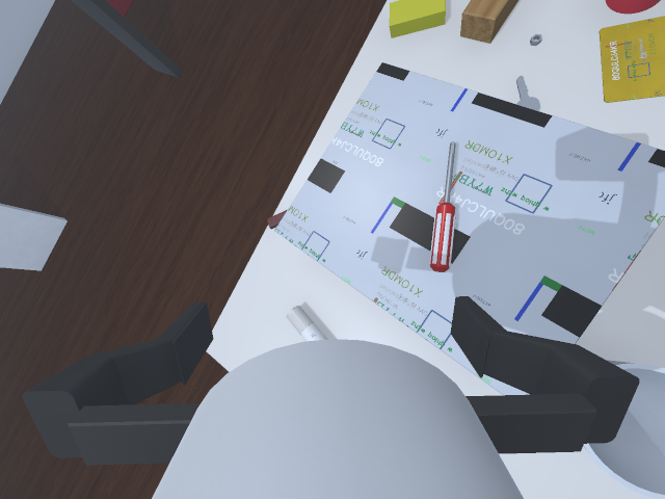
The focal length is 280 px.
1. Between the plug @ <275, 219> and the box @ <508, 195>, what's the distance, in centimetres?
Roughly 26.7 centimetres.
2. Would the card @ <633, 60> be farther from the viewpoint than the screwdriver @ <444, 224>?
Yes
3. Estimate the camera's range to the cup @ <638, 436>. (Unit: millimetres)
Somewhere near 201 millimetres.
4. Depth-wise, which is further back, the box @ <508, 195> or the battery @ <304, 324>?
The battery is farther.
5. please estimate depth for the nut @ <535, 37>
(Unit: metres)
The nut @ <535, 37> sits about 0.312 metres away.
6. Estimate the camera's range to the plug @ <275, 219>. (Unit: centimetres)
I'd say 37.9 centimetres.
